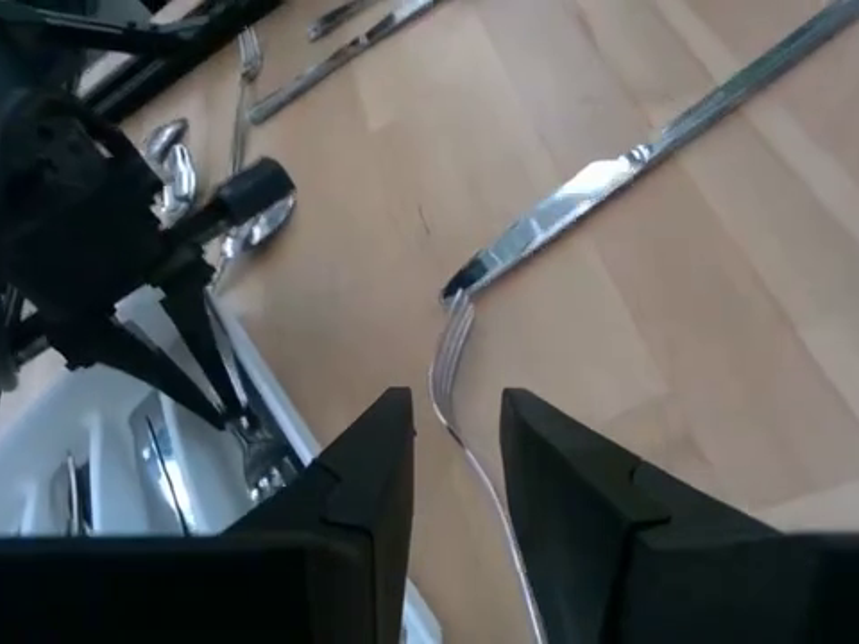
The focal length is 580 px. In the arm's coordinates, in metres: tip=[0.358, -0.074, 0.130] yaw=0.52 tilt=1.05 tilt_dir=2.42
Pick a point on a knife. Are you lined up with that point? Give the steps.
Knife: pixel (655, 145)
Going straight down, the gripper lands at: (621, 560)
Gap right in the picture ≈ 0.055 m
Gap up in the picture ≈ 0.176 m
Picture right, in the arm's axes = (cos(yaw), sin(yaw)) = (cos(0.52), sin(0.52)) = (0.868, 0.497)
Picture up, in the arm's axes = (-sin(yaw), cos(yaw)) = (-0.497, 0.868)
Move = gap right × picture right + gap up × picture up = 0.055 × (0.868, 0.497) + 0.176 × (-0.497, 0.868) = (-0.040, 0.180) m
Goal = tip + move = (0.358, -0.074) + (-0.040, 0.180) = (0.318, 0.106) m
Length of the move = √((-0.040)² + 0.180²) = 0.184 m
Lined up (within 0.02 m)? 0.184 ≥ 0.02, so no
